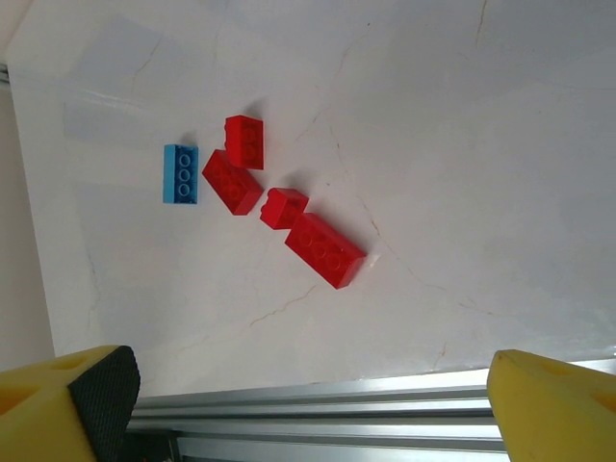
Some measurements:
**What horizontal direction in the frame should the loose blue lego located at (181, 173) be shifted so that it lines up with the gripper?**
right

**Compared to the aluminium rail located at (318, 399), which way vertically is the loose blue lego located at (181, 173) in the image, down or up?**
up

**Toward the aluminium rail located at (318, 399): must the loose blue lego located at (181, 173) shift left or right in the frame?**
right

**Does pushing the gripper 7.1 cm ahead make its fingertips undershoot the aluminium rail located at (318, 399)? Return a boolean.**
true

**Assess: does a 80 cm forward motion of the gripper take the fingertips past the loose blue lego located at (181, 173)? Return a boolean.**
true

